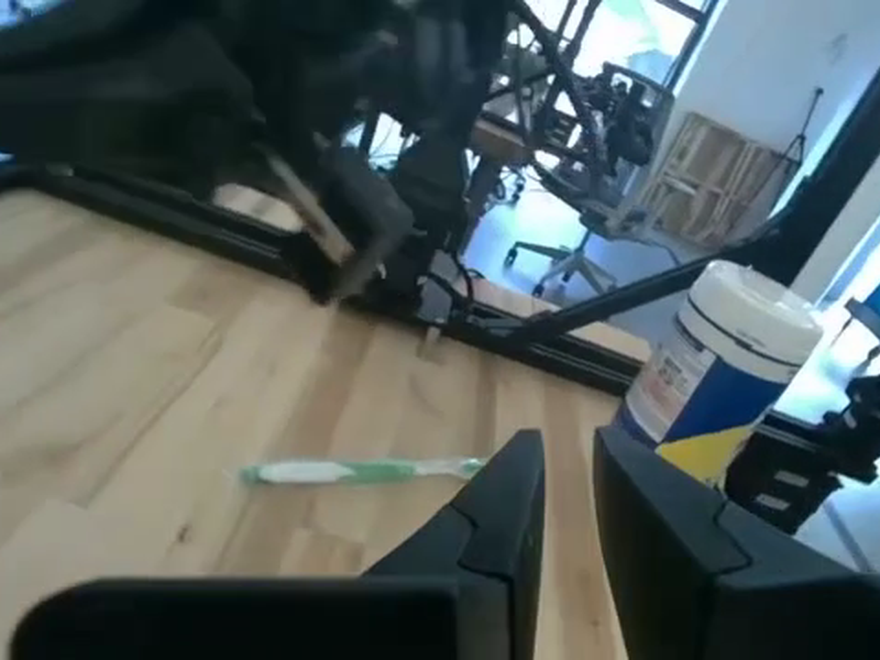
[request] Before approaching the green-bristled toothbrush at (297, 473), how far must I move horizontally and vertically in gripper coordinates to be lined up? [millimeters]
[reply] You'd move 162 millimeters left and 171 millimeters down.
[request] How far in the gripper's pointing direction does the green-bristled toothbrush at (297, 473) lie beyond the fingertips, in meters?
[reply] I'd say 0.251 meters.
